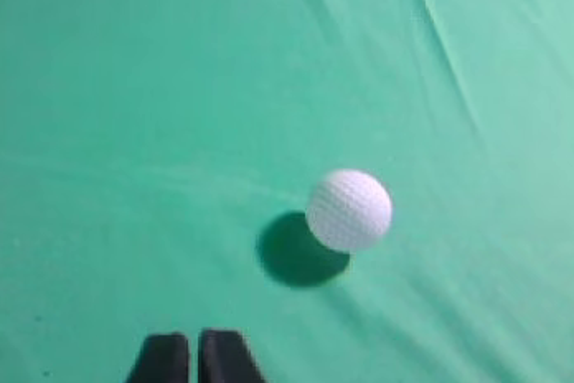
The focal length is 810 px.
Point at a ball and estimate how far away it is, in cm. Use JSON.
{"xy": [352, 208], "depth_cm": 37.7}
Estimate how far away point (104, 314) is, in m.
0.34
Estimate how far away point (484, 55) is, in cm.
56.9
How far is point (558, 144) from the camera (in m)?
0.52
